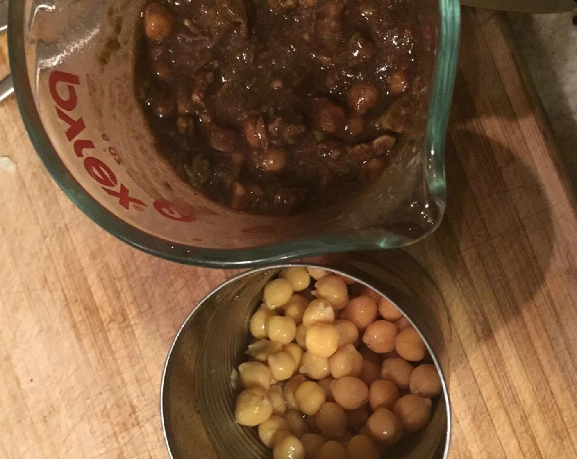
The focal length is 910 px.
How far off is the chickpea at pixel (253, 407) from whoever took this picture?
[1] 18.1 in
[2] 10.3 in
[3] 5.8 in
[2]
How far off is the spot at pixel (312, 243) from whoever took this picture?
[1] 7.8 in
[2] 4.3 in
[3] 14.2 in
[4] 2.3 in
[1]
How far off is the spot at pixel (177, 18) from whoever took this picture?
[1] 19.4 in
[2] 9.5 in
[2]
